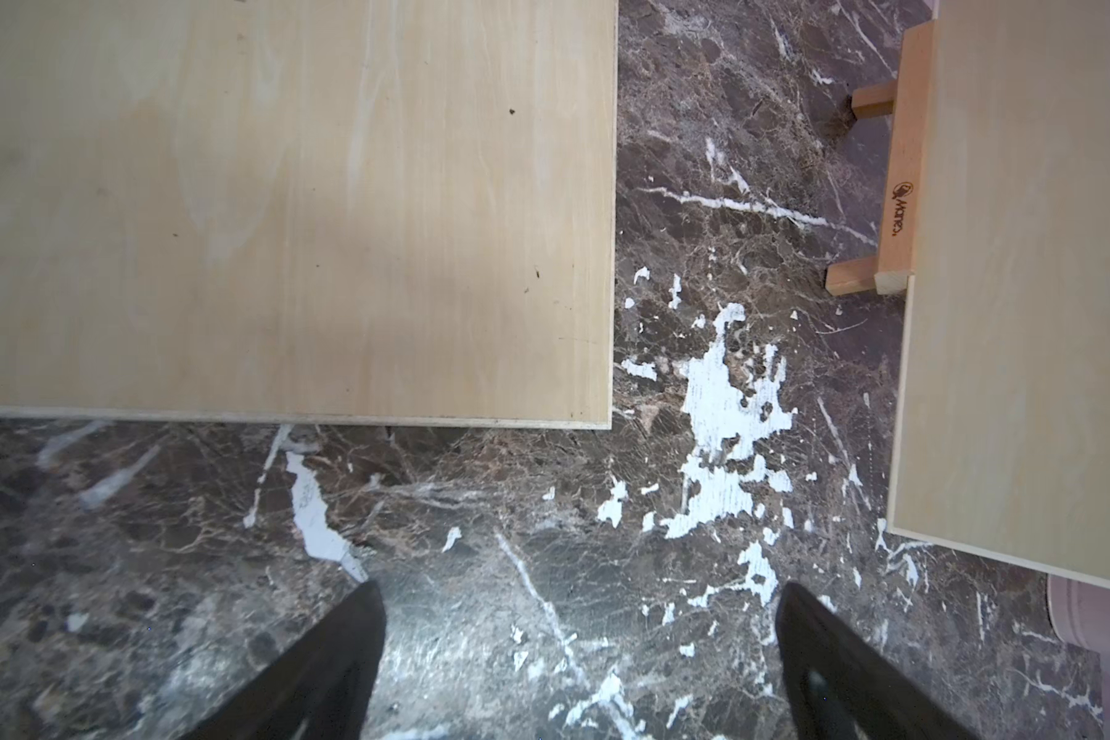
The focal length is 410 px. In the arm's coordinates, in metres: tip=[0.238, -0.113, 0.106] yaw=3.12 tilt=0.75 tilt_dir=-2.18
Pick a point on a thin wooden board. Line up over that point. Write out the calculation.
Thin wooden board: at (1036, 287)
Going straight down, the gripper lands at: (474, 519)
Offset right in the image ≈ 0.284 m
Offset up in the image ≈ 0.110 m
Image right, in the arm's axes = (cos(yaw), sin(yaw)) = (cos(3.12), sin(3.12)) = (-1.000, 0.022)
Image up, in the arm's axes = (-sin(yaw), cos(yaw)) = (-0.022, -1.000)
Move = offset right × image right + offset up × image up = 0.284 × (-1.000, 0.022) + 0.110 × (-0.022, -1.000) = (-0.286, -0.104) m
Goal = tip + move = (0.238, -0.113) + (-0.286, -0.104) = (-0.048, -0.217) m
Distance to move = √((-0.286)² + (-0.104)²) = 0.304 m
Lined up to begin with (within 0.02 m)? 0.304 ≥ 0.02, so no
